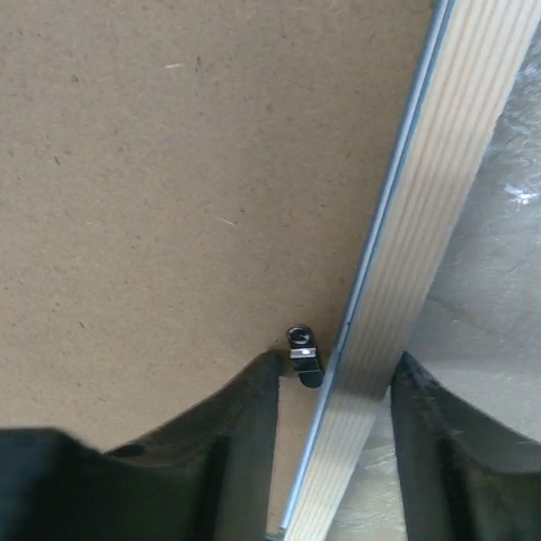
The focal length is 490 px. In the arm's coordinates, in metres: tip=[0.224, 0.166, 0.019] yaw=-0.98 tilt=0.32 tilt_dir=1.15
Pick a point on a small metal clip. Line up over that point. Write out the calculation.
Small metal clip: at (303, 352)
Going straight down, the gripper lands at: (335, 363)
Error right in the image ≈ -0.009 m
Error up in the image ≈ 0.005 m
Image right, in the arm's axes = (cos(yaw), sin(yaw)) = (cos(-0.98), sin(-0.98)) = (0.557, -0.830)
Image up, in the arm's axes = (-sin(yaw), cos(yaw)) = (0.830, 0.557)
Move = error right * image right + error up * image up = -0.009 * (0.557, -0.830) + 0.005 * (0.830, 0.557) = (-0.001, 0.010) m
Goal = tip + move = (0.224, 0.166) + (-0.001, 0.010) = (0.223, 0.176) m
Length of the move = sqrt((-0.001)^2 + 0.010^2) = 0.010 m
Lined up to begin with (within 0.02 m)? 0.010 < 0.02, so yes
